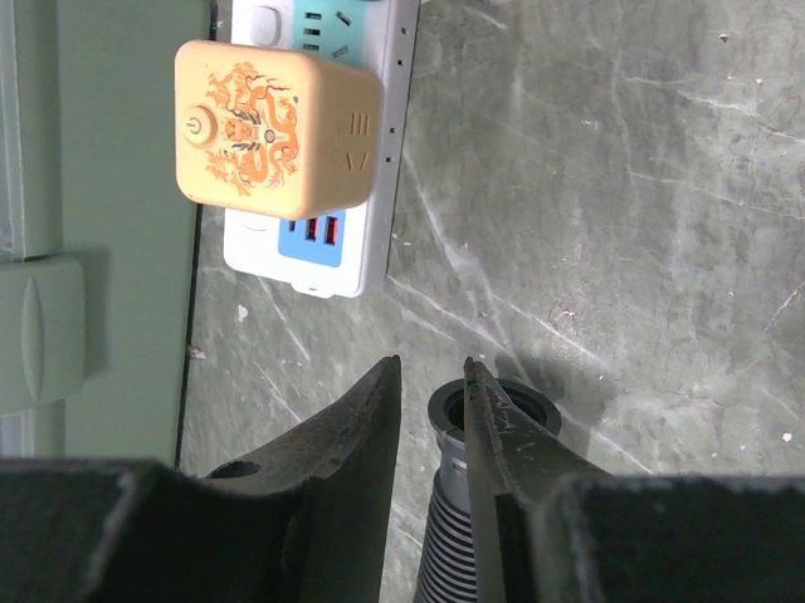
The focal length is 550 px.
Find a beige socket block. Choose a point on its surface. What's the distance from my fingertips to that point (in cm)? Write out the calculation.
Where the fingertips would meet: at (431, 368), depth ≈ 14.9 cm
Beige socket block: at (279, 109), depth ≈ 17.9 cm
Forward = object depth − fingertip depth = 17.9 − 14.9 = 3.0 cm
Right of the fingertips ≈ -5.2 cm
Down from the fingertips ≈ -8.2 cm
Distance = √(forward² + right² + down²) = √(3.0² + (-5.2)² + (-8.2)²) = 10.2 cm
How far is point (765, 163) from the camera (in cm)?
17.8
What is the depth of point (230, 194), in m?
0.191
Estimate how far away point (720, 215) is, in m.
0.189
